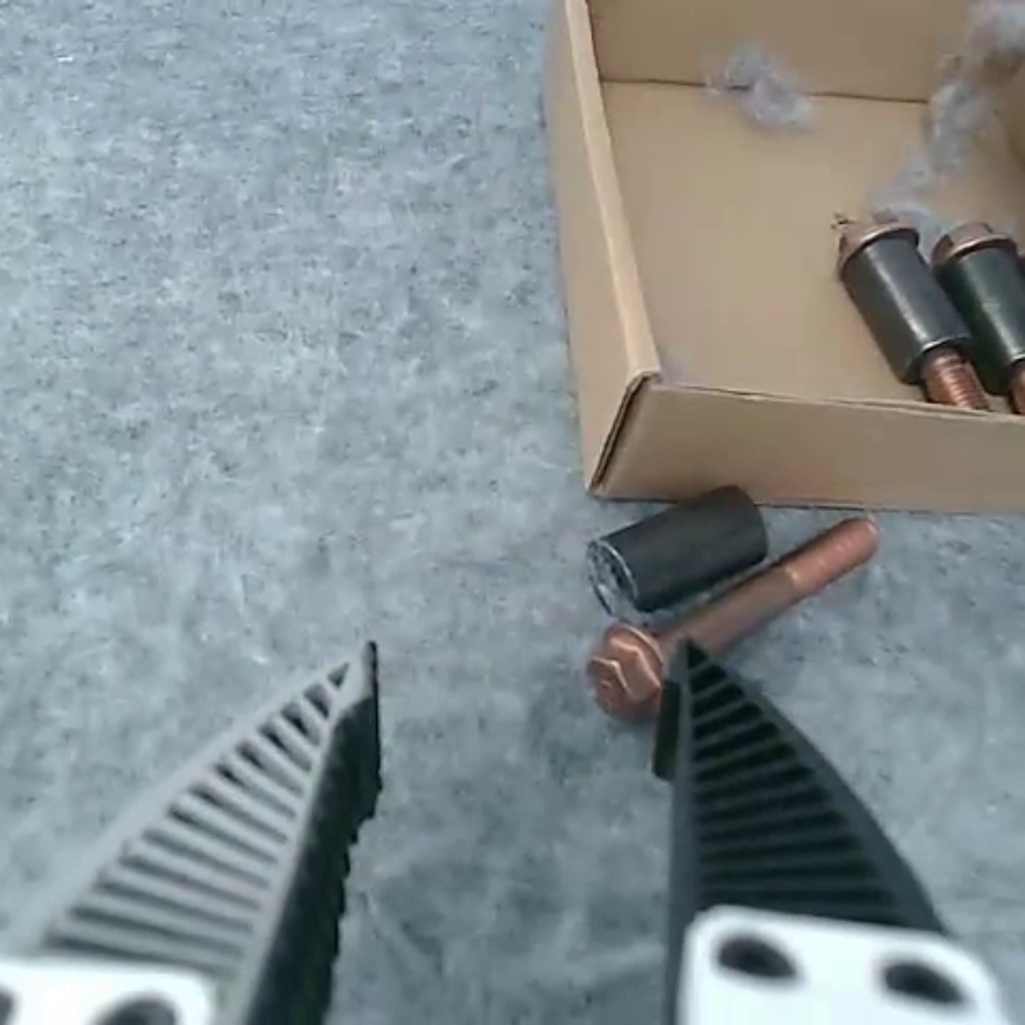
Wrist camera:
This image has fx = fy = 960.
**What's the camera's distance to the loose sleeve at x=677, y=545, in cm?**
17.8cm

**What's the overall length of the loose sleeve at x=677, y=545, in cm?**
3.5cm

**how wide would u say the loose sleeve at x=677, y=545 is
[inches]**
0.6in

